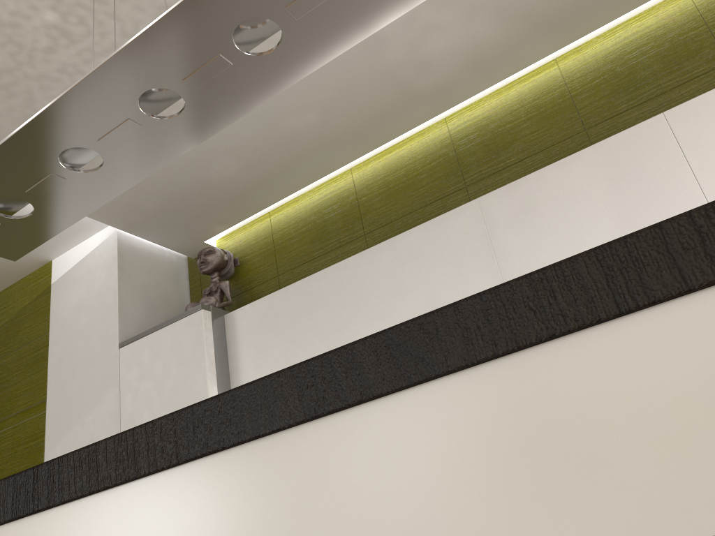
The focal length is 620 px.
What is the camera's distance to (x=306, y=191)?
315 cm

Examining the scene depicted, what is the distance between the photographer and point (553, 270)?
1.50 feet

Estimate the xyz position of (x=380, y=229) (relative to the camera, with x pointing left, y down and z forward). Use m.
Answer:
(-0.10, -0.18, 2.83)

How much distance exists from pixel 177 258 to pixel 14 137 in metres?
2.03

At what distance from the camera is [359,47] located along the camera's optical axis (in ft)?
7.51

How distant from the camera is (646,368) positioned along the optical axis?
16.1 inches

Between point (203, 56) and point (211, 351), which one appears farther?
point (211, 351)

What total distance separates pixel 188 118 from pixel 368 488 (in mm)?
1197

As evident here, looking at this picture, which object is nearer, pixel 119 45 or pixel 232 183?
pixel 119 45

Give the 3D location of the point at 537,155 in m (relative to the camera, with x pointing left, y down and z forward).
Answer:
(-0.73, -0.46, 2.51)

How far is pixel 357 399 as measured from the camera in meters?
0.52

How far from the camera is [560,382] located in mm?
437

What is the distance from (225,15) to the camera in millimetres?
1236

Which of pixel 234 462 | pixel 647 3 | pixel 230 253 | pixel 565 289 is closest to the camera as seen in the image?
pixel 565 289

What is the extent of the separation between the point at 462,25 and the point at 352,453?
2.10 m

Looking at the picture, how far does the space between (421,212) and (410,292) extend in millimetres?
591

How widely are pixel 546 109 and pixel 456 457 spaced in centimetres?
234

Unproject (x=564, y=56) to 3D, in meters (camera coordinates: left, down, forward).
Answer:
(-0.86, -0.88, 2.57)

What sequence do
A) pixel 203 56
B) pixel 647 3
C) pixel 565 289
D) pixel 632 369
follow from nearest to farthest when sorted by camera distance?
1. pixel 632 369
2. pixel 565 289
3. pixel 203 56
4. pixel 647 3

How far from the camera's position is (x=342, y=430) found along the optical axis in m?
0.52

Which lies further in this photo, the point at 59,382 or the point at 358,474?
the point at 59,382

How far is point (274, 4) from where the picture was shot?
4.05 ft

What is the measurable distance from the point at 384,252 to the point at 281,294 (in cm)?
51
